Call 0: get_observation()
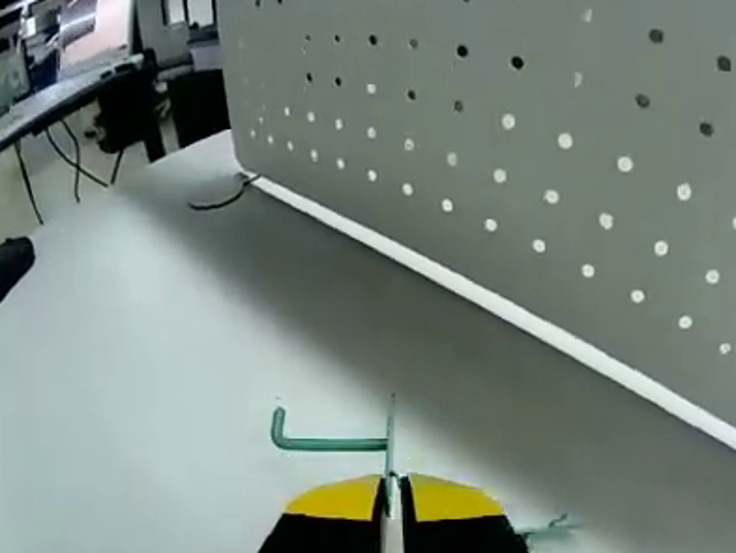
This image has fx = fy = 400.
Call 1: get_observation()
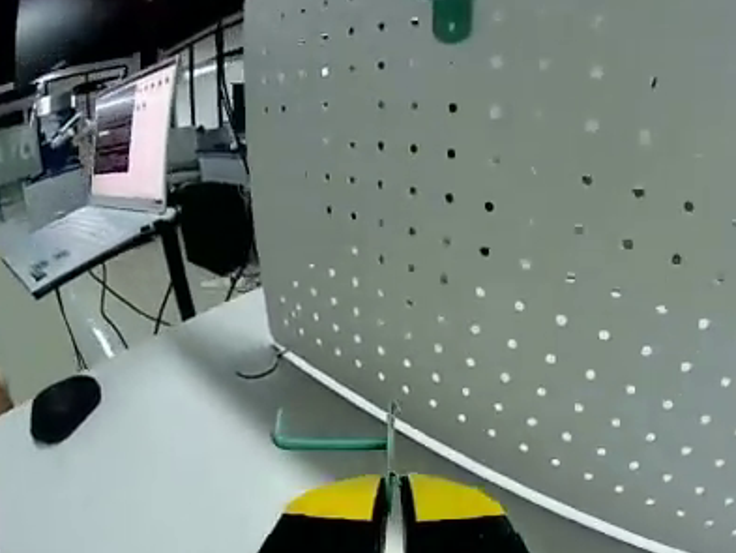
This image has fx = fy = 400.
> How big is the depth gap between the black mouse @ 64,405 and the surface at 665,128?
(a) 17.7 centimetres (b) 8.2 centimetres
a
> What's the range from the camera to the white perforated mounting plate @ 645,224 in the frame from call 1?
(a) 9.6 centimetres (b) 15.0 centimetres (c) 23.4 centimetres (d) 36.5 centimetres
b
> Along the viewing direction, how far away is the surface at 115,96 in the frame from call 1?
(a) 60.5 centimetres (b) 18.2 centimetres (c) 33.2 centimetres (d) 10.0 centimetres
a
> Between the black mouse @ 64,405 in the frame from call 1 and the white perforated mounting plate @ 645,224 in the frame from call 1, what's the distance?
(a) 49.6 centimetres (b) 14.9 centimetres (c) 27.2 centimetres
a
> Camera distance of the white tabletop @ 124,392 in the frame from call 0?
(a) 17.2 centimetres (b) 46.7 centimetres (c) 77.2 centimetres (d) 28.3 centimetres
a
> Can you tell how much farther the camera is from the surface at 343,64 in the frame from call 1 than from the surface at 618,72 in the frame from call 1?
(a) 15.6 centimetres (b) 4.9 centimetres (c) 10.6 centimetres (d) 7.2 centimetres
c
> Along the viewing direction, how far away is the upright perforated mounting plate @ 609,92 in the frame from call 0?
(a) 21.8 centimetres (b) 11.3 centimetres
b
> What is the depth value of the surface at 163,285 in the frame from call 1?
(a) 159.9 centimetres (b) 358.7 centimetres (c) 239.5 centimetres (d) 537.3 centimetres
c
